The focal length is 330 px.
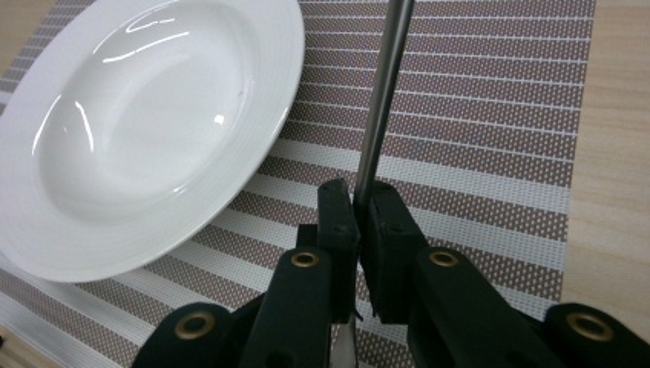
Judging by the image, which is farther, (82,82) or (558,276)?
(82,82)

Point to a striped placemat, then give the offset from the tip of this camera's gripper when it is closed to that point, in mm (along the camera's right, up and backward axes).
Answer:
(489, 115), offset (68, 38, -42)

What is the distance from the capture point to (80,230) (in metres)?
0.170

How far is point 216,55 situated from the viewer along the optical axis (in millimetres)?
215

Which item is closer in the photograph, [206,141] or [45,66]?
[206,141]

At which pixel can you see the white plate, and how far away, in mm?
(146, 121), 215 mm

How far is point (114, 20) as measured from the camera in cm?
23.1

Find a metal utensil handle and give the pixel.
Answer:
(382, 98)

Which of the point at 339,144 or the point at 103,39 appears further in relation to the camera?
the point at 103,39

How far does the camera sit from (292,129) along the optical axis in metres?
0.186

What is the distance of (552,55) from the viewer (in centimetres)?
15.6

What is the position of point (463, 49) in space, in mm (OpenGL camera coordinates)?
(72, 69, -172)

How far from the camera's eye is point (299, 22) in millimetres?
163

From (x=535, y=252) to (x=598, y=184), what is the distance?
0.037m

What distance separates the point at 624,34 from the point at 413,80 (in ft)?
0.306

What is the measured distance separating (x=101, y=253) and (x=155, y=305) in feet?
0.128

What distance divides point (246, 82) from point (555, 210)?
0.545 ft

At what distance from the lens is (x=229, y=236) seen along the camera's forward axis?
0.568 ft

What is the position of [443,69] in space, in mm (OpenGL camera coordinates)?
(61, 59, -171)

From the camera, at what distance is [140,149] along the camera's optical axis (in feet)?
0.680
